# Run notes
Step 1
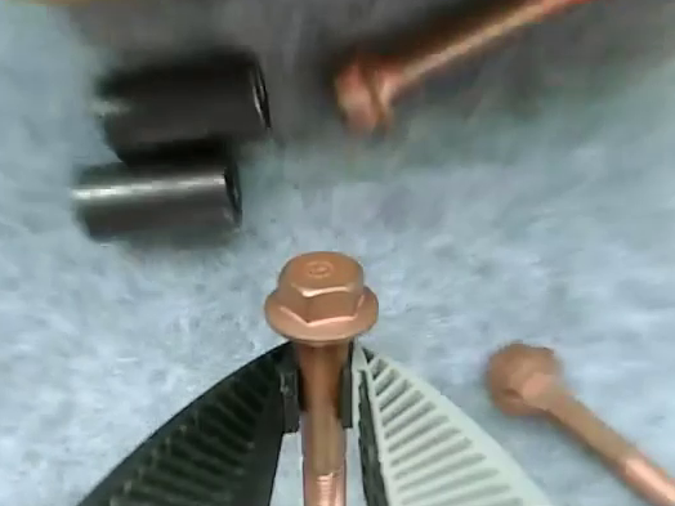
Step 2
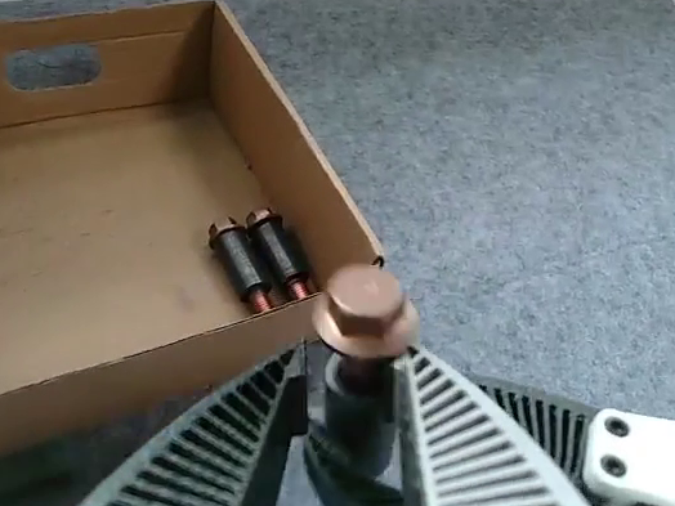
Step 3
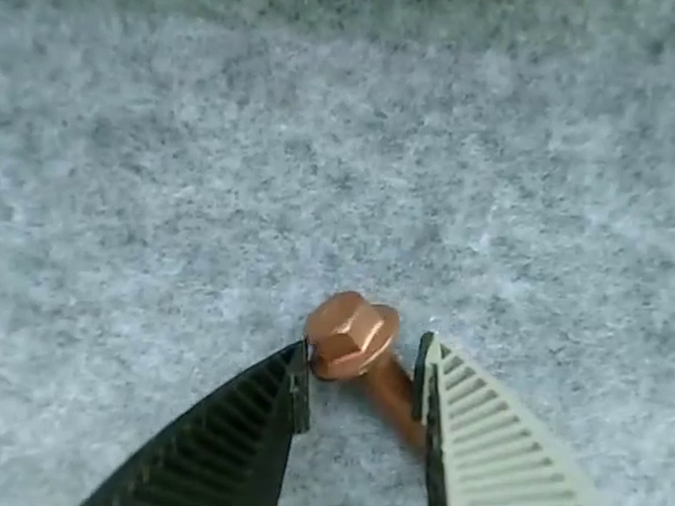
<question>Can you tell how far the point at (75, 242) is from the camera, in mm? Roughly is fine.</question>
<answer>110</answer>
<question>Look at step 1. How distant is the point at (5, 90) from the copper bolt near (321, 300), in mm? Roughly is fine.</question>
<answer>93</answer>
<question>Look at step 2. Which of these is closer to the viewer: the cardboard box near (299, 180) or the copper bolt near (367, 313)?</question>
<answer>copper bolt</answer>
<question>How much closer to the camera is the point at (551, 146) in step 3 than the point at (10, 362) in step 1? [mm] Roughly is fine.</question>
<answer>37</answer>
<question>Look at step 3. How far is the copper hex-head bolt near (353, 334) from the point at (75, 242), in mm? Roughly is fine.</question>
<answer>55</answer>
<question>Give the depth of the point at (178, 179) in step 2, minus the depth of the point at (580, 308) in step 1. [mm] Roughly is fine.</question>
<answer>170</answer>
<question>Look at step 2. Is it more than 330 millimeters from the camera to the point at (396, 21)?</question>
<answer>Yes.</answer>
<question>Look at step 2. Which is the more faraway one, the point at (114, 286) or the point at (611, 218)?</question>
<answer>point at (611, 218)</answer>
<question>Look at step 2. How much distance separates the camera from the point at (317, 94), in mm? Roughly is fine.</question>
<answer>380</answer>
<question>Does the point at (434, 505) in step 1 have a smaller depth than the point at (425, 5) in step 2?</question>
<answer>Yes.</answer>
